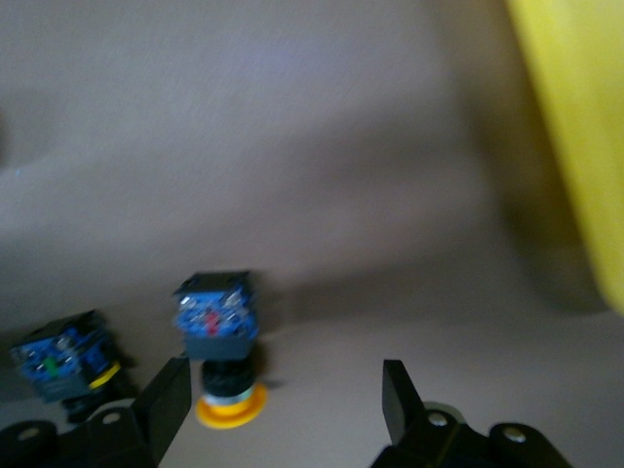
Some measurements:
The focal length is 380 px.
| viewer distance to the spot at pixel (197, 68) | 7.1 inches |
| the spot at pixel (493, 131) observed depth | 7.0 inches |
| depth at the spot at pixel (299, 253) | 8.1 inches |
